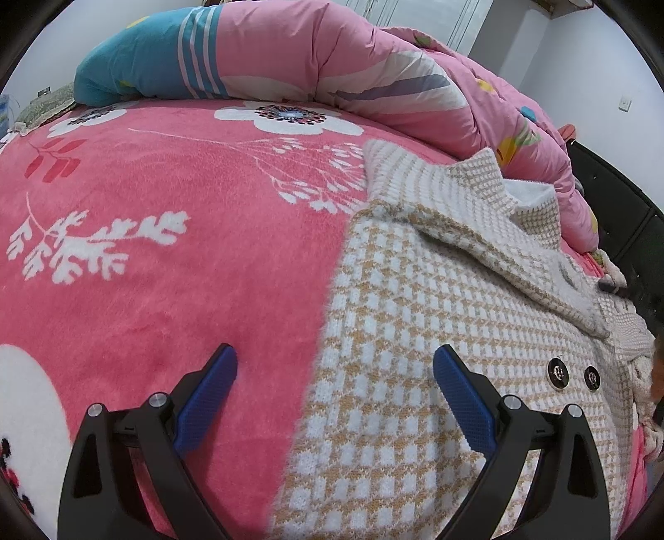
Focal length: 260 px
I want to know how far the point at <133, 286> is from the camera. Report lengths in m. The distance from the camera to the point at <133, 286> is 0.102 m.
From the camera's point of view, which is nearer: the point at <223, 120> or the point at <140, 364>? When the point at <223, 120> and the point at <140, 364> are compared by distance to the camera, the closer is the point at <140, 364>.
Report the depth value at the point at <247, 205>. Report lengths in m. The point at <247, 205> is at a depth of 0.165 m.
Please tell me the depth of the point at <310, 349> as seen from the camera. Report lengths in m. The distance from the camera to the point at <310, 349> is 0.110 m.
